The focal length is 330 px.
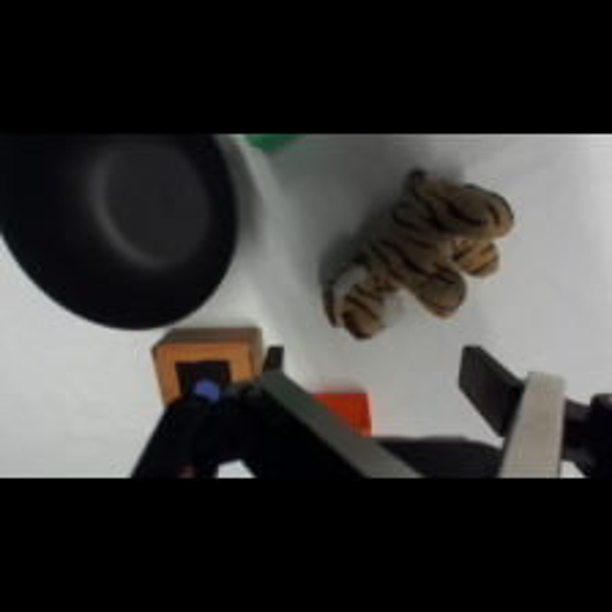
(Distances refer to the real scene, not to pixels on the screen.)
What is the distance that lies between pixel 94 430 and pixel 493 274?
0.43 meters

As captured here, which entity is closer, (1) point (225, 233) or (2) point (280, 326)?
(1) point (225, 233)

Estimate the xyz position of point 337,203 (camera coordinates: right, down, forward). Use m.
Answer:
(0.024, -0.086, 0.267)

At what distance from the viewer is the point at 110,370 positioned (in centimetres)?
33.9

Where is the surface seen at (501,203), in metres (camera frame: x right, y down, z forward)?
(0.110, -0.060, 0.186)

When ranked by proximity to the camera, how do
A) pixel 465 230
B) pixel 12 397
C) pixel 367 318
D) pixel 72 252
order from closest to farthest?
pixel 465 230
pixel 367 318
pixel 72 252
pixel 12 397

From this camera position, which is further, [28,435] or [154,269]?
[28,435]

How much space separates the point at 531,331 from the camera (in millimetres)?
287

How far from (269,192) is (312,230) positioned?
0.05 m

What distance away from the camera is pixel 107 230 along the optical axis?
0.29 meters

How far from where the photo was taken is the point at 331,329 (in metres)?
0.30

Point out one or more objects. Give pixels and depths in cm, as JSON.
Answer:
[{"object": "tiger", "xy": [416, 252], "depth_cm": 21.3}, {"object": "black bowl", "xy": [116, 225], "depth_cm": 28.6}]

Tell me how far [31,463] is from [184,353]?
0.939 feet

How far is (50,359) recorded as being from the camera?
0.34 m

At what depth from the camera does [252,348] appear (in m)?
0.28

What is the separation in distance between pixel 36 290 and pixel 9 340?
7.0 cm

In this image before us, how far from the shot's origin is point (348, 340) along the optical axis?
0.30 m

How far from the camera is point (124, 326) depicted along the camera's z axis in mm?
253
